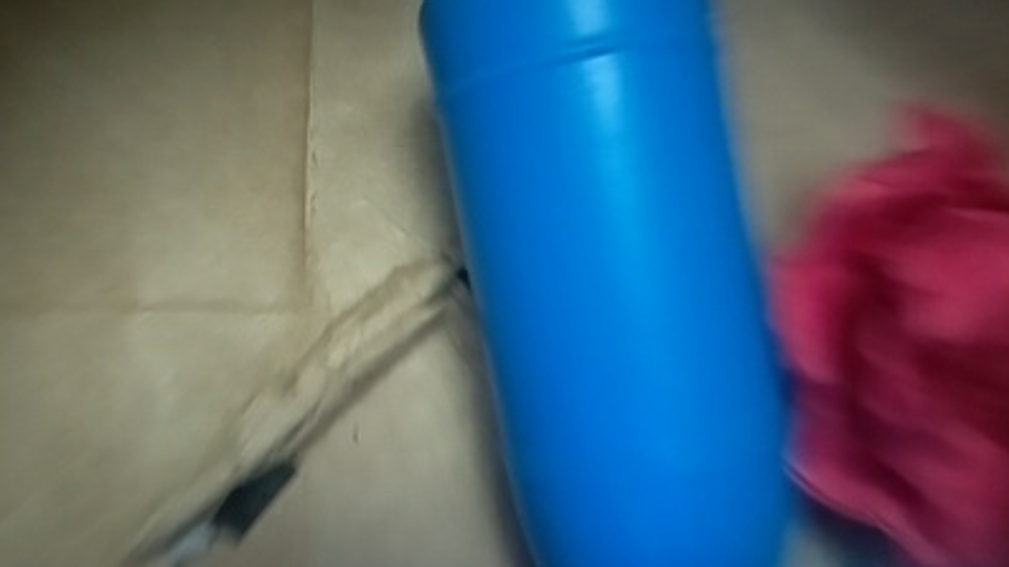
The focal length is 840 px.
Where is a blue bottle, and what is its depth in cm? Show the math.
Location: (570, 34)
Edge pixels: (501, 436), (780, 381)
Apparent span = √((780 - 501)² + (436 - 381)²) = 284 px
Real span ≈ 3.4 cm
Distance from the camera = focal length × real span / apparent span = 840 × 3.4 / 284 = 10.1 cm
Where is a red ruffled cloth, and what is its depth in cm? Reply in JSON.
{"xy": [1000, 344], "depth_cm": 8.9}
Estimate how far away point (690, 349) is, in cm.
9.3
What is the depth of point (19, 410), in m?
0.119
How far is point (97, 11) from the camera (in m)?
0.126
